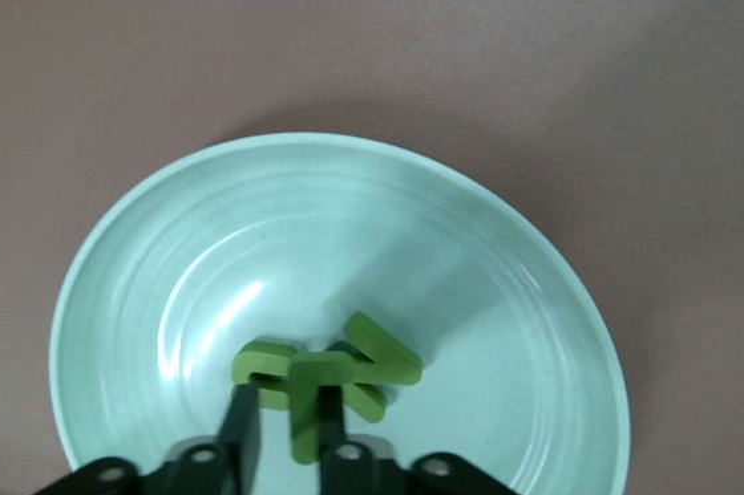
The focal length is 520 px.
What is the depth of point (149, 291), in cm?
19.8
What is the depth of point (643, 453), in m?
0.190
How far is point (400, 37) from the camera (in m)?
0.175
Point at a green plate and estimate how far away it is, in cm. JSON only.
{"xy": [270, 238], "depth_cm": 19.1}
